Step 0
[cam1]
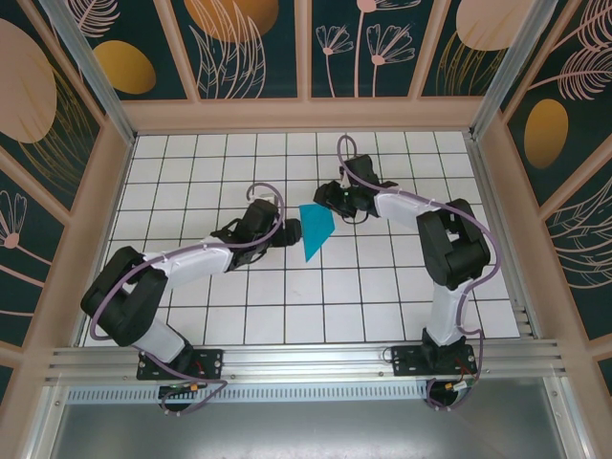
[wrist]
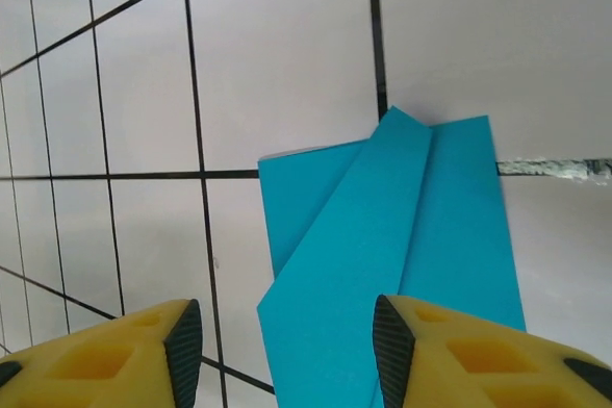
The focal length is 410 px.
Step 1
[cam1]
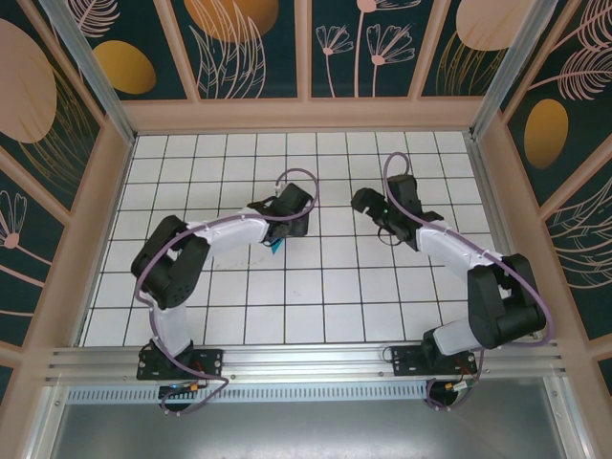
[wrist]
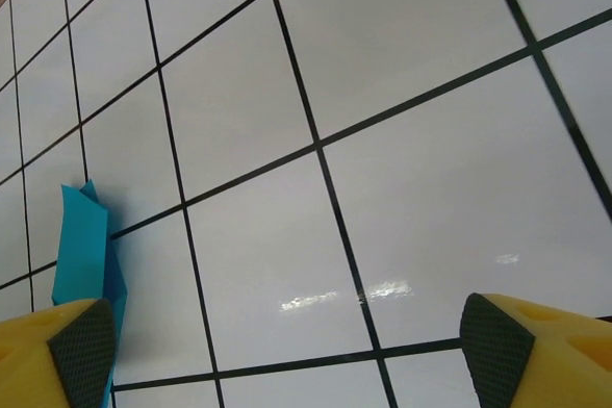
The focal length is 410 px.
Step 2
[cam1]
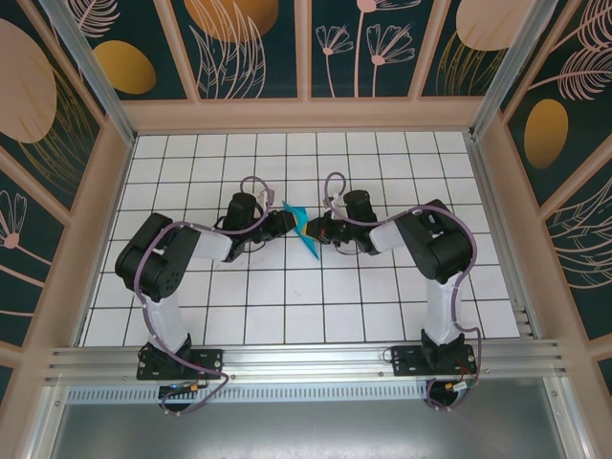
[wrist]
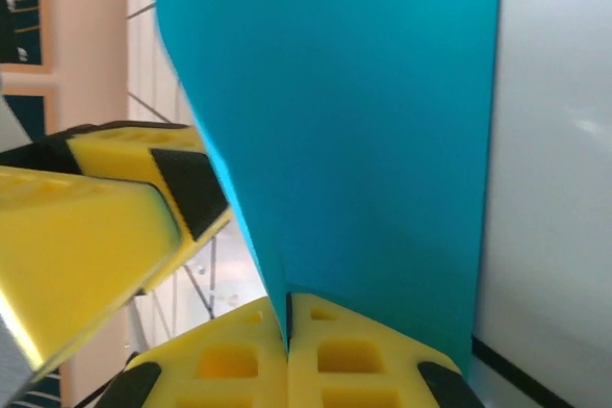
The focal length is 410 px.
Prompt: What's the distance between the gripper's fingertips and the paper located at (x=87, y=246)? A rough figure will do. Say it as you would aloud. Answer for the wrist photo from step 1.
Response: Two hundred forty-two millimetres

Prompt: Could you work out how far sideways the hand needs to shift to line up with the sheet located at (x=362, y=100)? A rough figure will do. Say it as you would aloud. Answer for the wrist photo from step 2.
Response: Right by sixteen millimetres

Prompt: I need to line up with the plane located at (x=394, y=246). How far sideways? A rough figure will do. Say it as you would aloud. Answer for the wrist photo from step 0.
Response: Right by thirty-seven millimetres

